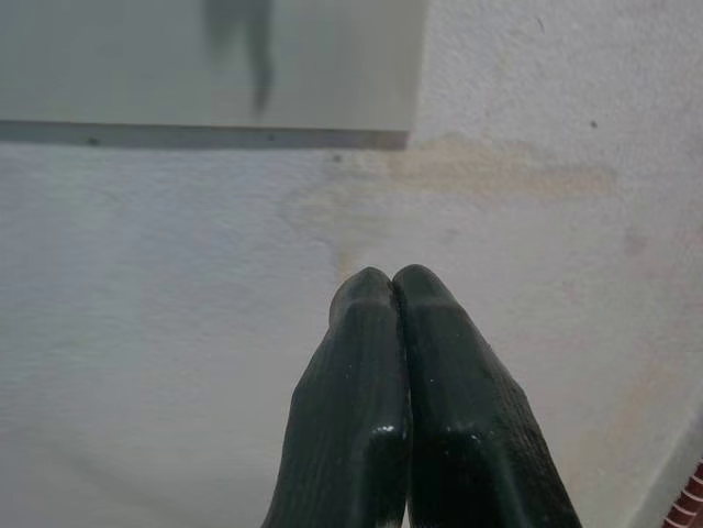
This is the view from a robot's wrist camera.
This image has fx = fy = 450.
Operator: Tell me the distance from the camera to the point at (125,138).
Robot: 202mm or so.
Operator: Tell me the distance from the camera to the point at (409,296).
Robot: 83mm or so.
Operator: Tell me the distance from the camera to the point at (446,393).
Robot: 62mm or so.
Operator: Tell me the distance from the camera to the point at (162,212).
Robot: 221mm or so.
